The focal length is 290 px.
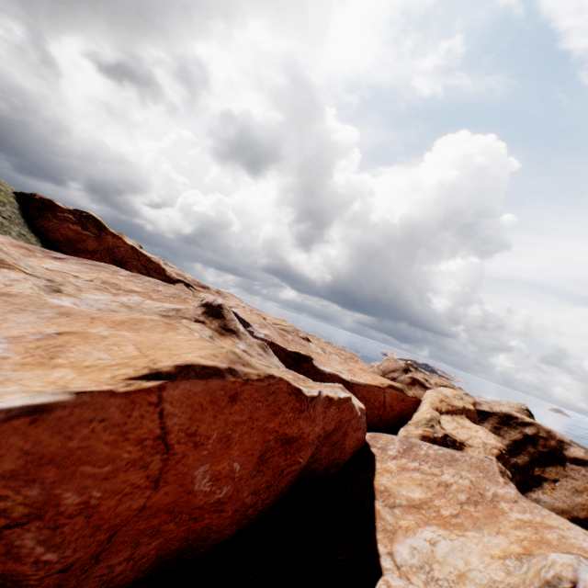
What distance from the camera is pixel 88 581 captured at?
821 cm

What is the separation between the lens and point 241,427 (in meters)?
10.0

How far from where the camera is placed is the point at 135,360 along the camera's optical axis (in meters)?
8.45

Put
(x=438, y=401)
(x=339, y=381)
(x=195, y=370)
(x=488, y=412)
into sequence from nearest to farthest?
(x=195, y=370) → (x=339, y=381) → (x=438, y=401) → (x=488, y=412)

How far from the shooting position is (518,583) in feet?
39.1

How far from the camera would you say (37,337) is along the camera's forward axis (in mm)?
8641

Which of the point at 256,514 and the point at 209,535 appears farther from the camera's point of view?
the point at 256,514

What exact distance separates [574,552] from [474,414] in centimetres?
2578

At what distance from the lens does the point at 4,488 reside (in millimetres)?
5668

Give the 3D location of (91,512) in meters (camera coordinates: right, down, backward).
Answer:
(-4.90, 5.27, -7.11)

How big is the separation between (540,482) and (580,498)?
11.3 feet

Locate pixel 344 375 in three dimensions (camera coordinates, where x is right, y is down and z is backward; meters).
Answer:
(5.72, 9.29, -33.59)

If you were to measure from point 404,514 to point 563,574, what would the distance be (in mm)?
7353

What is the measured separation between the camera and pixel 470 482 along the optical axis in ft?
60.4

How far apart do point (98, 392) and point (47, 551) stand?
12.5 feet

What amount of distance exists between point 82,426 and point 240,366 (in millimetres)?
4904

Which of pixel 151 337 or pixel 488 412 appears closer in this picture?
pixel 151 337

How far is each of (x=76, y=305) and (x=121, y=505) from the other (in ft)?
35.3

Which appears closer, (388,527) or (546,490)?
(388,527)

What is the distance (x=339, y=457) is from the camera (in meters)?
20.7

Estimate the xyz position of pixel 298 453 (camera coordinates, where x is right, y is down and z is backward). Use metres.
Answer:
(0.20, 7.72, -14.24)

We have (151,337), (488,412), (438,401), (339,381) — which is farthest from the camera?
(488,412)

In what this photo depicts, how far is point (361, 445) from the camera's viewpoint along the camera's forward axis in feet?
74.4
